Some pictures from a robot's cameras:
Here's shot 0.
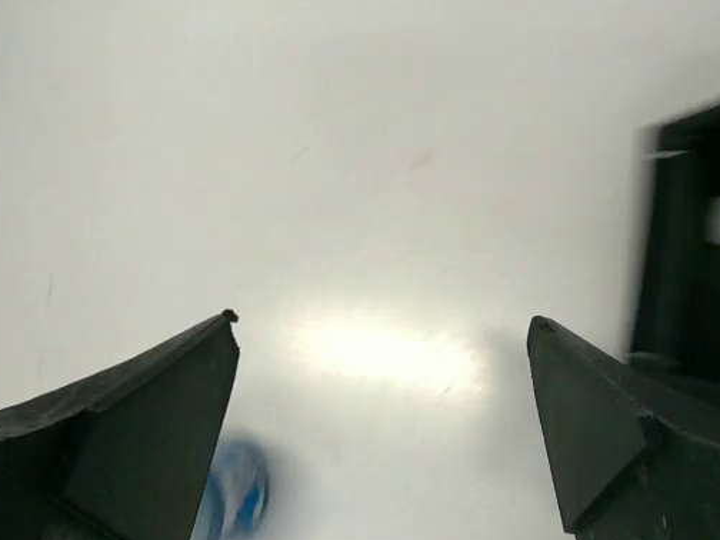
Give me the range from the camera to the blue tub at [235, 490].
305 millimeters
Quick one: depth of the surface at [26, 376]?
428 millimeters
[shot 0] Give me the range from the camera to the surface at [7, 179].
473 millimeters
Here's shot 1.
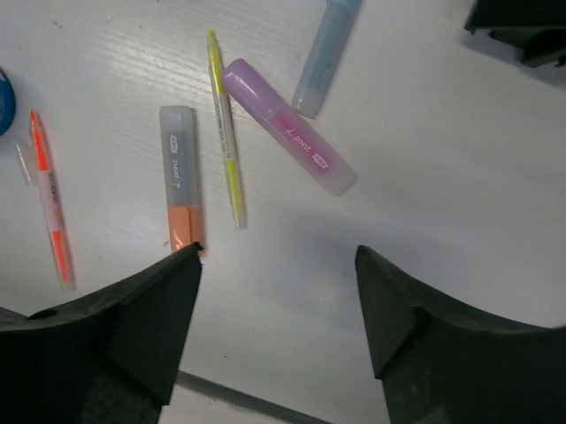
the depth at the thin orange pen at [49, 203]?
271 millimeters
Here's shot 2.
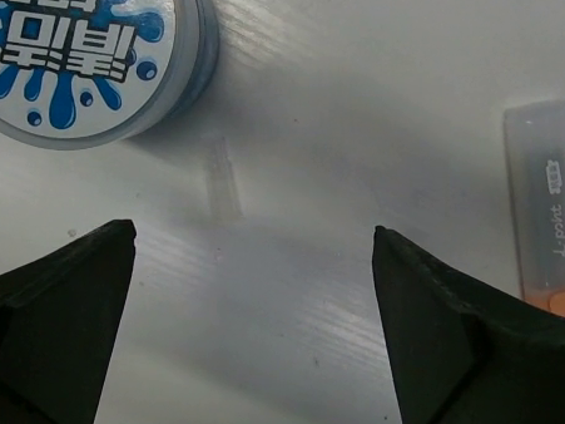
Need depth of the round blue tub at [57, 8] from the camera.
113 millimeters
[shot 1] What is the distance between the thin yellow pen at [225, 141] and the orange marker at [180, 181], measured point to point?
44 millimeters
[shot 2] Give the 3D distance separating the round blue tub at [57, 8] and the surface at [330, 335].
159 millimeters
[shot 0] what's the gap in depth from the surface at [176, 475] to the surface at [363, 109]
233 millimeters
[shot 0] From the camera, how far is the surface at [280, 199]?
361 millimeters
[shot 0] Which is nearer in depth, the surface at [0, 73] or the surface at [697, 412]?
the surface at [697, 412]
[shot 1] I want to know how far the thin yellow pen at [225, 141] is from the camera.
257 millimeters
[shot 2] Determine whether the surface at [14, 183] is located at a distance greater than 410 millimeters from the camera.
no
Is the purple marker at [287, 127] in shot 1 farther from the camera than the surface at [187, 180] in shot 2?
yes
